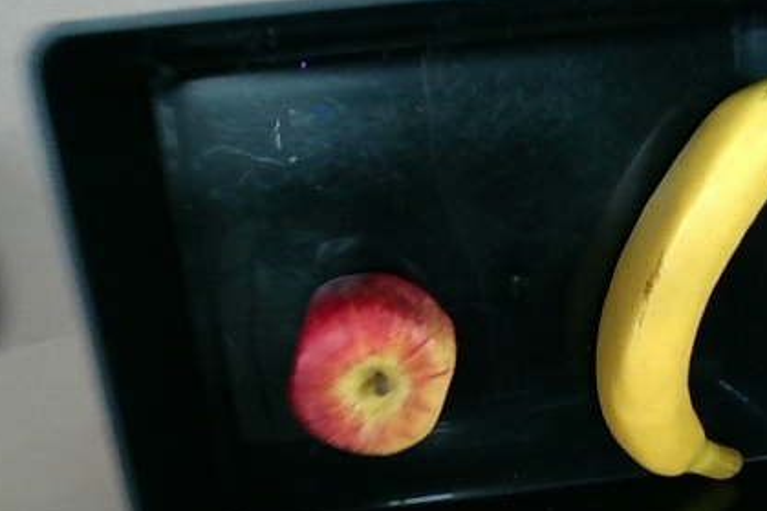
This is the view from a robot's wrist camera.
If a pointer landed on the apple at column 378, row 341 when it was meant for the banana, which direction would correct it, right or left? Right
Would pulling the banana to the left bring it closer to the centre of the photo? Yes
